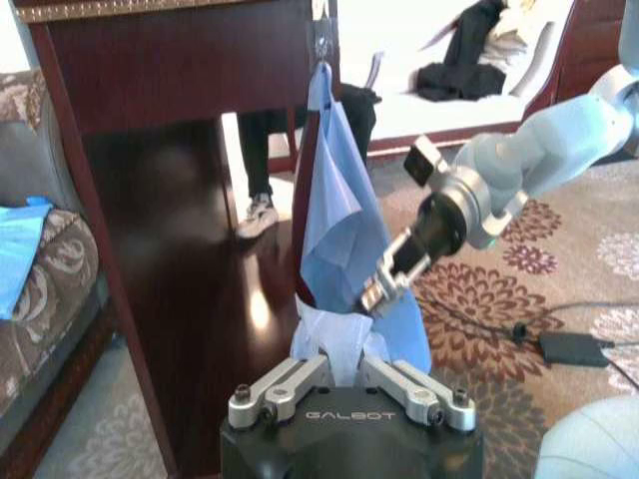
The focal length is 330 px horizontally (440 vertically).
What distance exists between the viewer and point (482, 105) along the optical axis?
2.054 metres

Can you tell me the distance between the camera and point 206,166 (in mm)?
1213

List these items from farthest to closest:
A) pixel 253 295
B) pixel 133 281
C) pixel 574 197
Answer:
pixel 574 197 > pixel 253 295 > pixel 133 281

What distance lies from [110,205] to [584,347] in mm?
1299

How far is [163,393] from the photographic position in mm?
689

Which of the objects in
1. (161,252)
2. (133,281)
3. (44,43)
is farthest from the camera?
(161,252)

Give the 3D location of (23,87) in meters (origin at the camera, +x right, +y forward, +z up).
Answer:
(-0.900, 0.975, 0.349)

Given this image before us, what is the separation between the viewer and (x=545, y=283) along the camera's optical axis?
4.177ft

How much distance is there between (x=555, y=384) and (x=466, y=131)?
1427mm

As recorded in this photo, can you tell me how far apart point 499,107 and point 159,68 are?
211.6 centimetres

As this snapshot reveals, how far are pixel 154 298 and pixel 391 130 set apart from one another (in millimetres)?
1655

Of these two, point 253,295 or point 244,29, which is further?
point 253,295

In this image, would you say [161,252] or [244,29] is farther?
[161,252]

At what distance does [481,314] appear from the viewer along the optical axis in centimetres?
117.3

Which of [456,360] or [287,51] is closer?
[287,51]

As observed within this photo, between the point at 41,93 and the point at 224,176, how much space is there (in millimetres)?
696

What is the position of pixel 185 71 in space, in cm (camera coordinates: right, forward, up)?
(-22.3, 52.3, 20.7)

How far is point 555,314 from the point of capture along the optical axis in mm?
1143

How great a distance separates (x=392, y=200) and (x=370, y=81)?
2.955ft

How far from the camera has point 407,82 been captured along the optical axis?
97.72 inches

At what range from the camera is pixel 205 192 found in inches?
44.98

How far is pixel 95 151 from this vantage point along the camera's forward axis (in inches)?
21.03

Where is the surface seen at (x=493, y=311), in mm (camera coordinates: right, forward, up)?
(622, 1180, -190)
